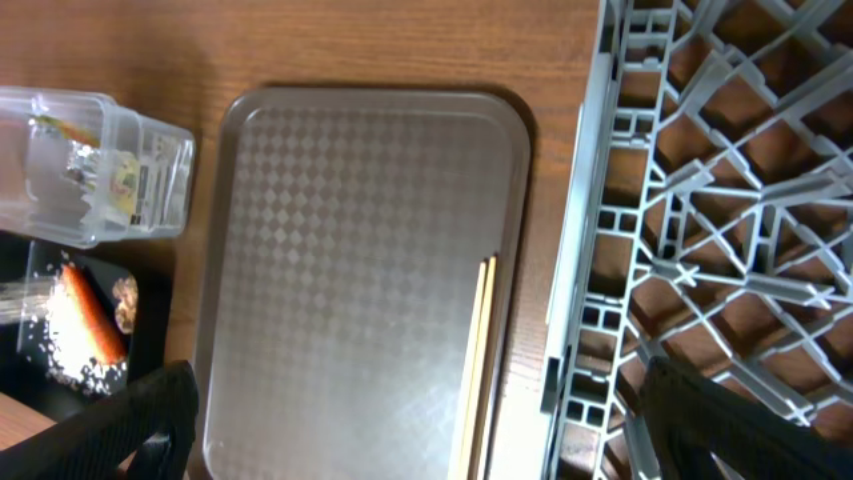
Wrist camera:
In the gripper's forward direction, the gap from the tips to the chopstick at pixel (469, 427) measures 17.3 cm.
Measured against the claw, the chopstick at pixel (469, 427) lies right.
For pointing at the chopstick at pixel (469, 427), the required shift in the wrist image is down.
